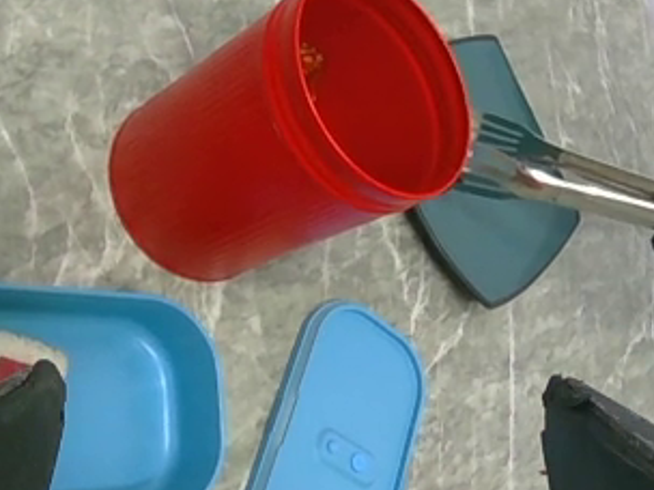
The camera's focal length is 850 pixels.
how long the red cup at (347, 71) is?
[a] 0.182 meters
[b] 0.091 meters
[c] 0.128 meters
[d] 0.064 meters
[a]
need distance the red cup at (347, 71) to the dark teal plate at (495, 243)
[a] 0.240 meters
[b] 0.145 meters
[a]
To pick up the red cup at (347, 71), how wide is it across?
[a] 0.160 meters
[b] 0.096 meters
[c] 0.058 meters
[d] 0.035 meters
[b]
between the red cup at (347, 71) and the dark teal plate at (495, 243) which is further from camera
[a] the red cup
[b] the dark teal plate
[b]
